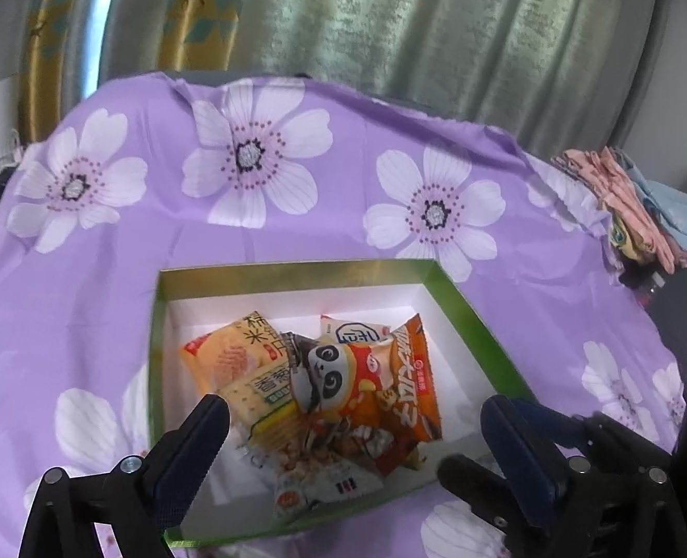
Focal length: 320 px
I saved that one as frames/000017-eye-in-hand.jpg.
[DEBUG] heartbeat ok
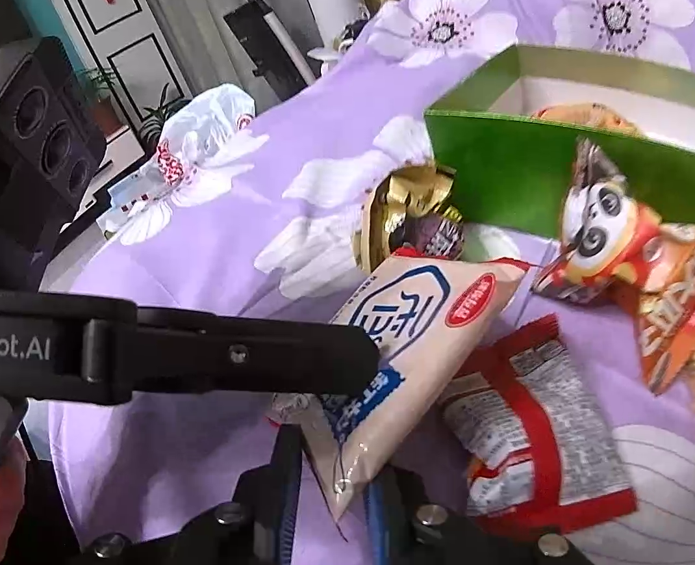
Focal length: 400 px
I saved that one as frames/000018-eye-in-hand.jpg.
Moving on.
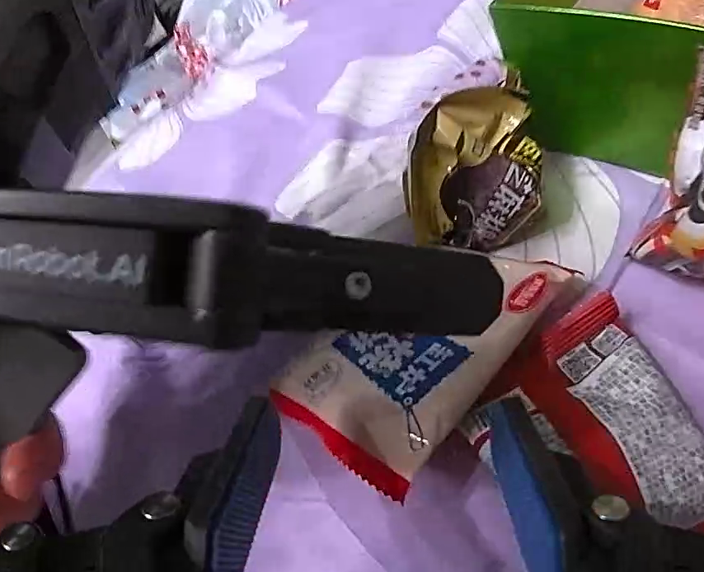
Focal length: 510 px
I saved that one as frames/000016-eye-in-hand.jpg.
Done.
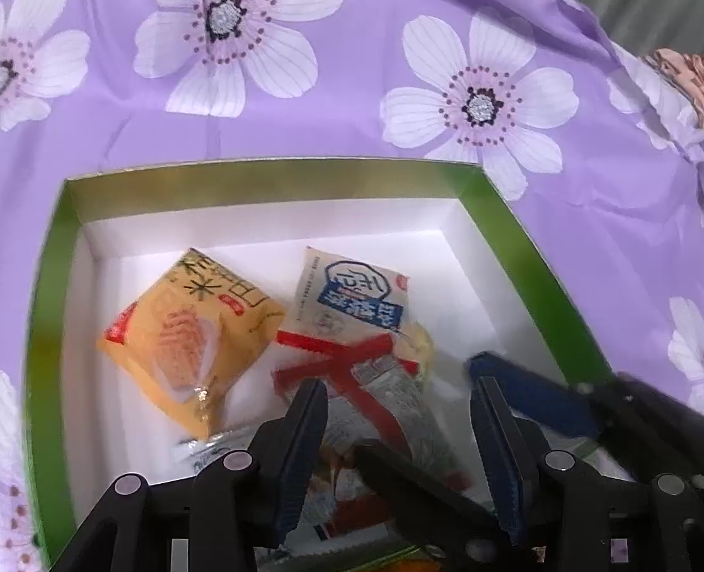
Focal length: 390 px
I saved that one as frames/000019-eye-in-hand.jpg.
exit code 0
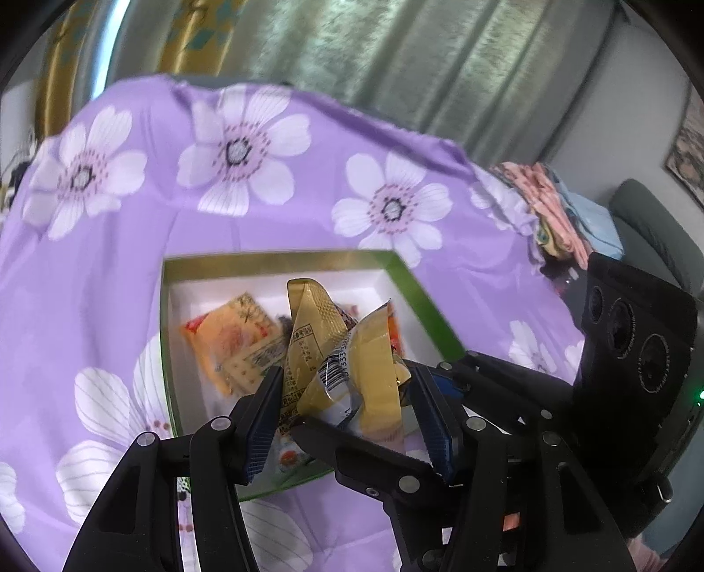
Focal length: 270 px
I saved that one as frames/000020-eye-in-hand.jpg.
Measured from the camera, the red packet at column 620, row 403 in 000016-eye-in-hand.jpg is 120 millimeters away.
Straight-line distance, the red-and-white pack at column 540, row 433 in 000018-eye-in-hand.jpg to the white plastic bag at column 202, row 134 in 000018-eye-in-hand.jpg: 834 millimeters.
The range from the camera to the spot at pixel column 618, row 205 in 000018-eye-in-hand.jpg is 127 millimeters.
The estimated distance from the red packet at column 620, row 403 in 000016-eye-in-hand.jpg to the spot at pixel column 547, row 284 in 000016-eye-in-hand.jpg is 43 millimeters.
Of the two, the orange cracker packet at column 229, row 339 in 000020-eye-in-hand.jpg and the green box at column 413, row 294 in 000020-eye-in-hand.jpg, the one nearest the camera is the orange cracker packet.
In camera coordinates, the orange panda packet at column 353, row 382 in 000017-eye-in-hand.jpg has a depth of 160 millimeters.
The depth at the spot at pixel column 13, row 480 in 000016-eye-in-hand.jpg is 102 millimeters.
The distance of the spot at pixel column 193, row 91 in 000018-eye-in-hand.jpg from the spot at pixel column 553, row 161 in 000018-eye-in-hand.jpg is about 2547 millimeters.
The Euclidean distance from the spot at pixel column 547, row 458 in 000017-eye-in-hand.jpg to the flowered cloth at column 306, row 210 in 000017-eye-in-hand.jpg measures 449 millimeters.
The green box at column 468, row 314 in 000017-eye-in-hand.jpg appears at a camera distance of 285 millimeters.
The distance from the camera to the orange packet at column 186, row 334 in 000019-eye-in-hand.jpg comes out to 176 millimeters.
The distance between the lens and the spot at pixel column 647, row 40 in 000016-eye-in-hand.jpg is 132 millimeters.
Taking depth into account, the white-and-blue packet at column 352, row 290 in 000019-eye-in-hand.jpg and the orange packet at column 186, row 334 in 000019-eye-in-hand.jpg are 98 millimeters apart.
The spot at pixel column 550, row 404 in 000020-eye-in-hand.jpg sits 101 millimeters from the camera.
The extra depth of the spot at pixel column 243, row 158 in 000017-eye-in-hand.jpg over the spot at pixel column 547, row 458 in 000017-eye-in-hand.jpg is 358 millimeters.
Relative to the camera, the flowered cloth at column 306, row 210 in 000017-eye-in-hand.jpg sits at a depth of 471 millimeters.
